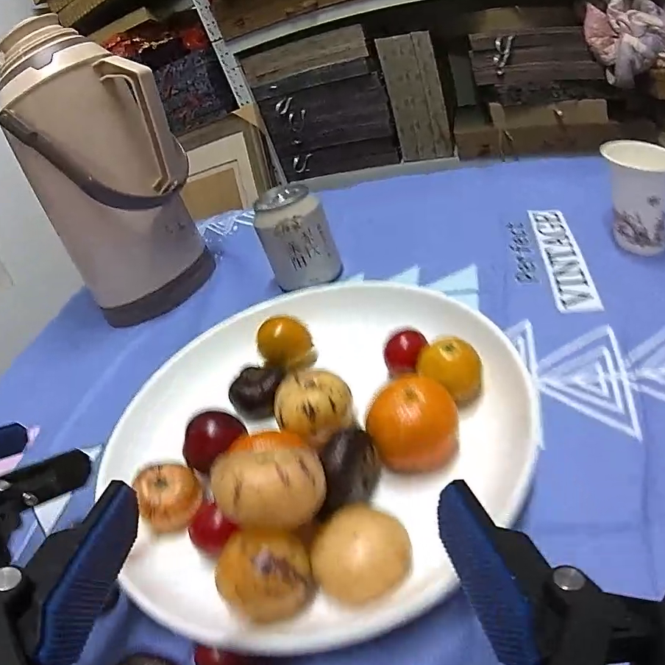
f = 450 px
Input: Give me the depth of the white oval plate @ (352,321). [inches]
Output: about 12.8 in
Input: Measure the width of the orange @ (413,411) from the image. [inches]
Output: about 1.8 in
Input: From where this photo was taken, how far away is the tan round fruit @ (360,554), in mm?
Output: about 171 mm
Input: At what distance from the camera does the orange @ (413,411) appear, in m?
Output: about 0.209 m
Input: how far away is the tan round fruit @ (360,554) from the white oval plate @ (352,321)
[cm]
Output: about 19.1 cm
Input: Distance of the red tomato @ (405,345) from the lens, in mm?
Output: about 263 mm
